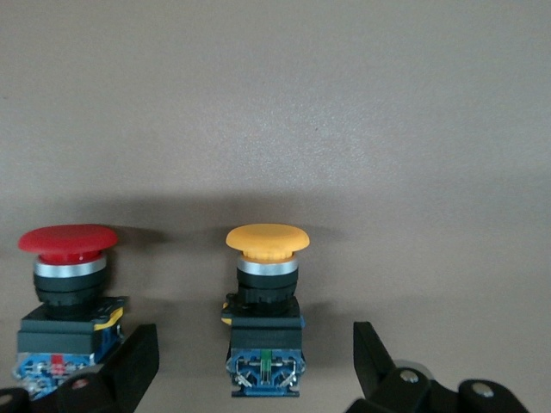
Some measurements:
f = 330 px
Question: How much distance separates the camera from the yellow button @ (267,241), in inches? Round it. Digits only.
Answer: 6

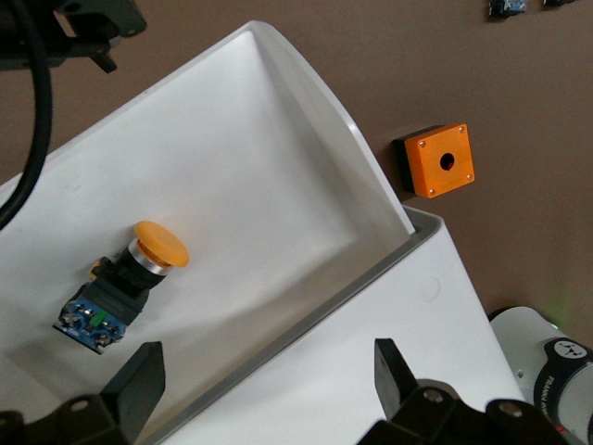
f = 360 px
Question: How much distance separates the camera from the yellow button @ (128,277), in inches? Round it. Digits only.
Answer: 9

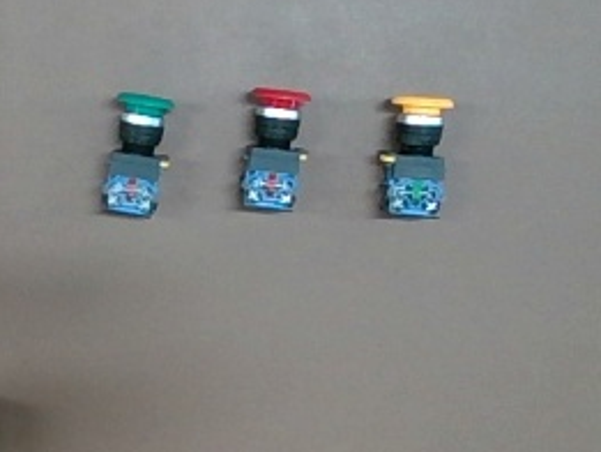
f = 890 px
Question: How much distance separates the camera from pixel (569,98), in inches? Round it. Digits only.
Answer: 25

